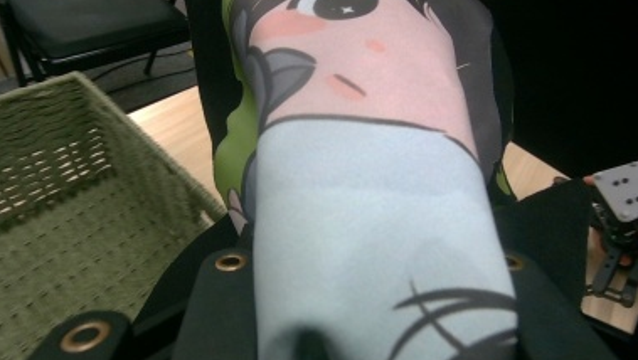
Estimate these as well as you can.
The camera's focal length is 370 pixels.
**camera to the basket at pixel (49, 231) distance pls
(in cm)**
31 cm

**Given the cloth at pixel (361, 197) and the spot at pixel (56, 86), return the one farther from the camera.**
the spot at pixel (56, 86)

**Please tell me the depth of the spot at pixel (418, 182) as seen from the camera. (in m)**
0.07 m

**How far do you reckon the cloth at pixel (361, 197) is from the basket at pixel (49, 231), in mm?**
352 mm

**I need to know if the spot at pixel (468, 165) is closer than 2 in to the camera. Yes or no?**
no

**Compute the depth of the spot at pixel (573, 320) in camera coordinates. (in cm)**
6 cm

